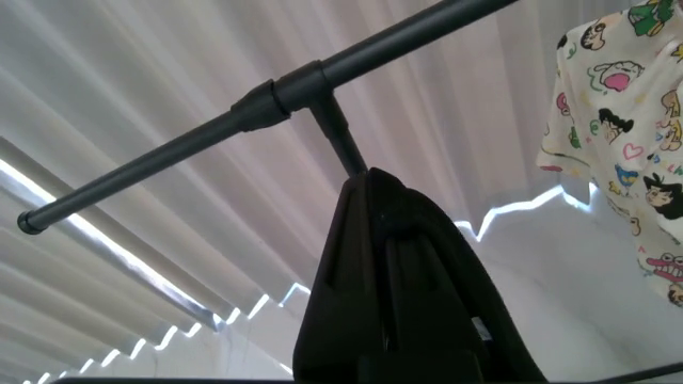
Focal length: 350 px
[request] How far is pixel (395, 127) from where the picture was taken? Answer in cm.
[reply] approximately 107.2 cm
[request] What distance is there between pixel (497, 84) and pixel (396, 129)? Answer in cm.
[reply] approximately 32.8 cm
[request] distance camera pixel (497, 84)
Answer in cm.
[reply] approximately 103.4 cm
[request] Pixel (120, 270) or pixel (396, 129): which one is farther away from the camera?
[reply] pixel (120, 270)
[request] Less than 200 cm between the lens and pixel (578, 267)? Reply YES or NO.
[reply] YES
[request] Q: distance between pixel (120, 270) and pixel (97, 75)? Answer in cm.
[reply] approximately 75.5 cm
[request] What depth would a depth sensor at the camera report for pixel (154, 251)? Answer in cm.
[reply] approximately 125.7 cm
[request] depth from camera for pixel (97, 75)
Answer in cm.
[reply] approximately 83.0 cm
